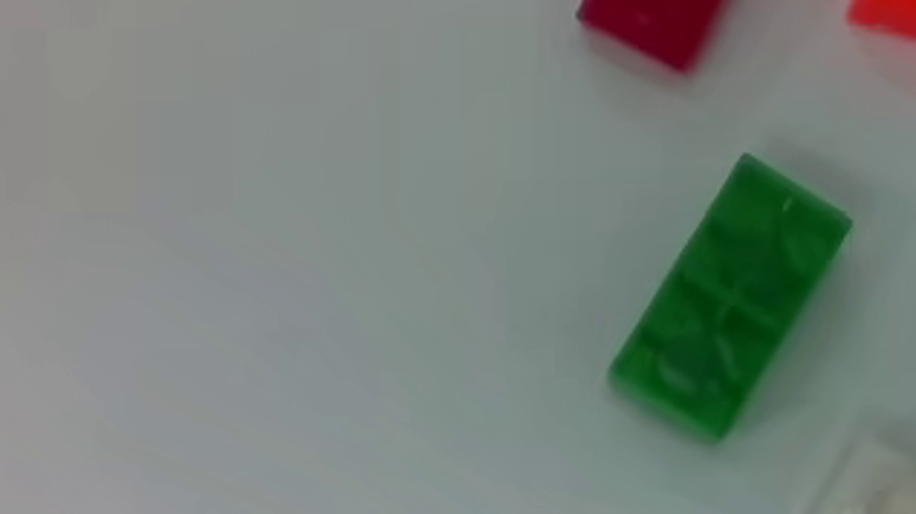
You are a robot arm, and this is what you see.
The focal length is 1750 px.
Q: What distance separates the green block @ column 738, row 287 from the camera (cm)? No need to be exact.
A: Close to 21 cm.
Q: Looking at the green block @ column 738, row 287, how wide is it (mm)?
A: That'd be about 16 mm.
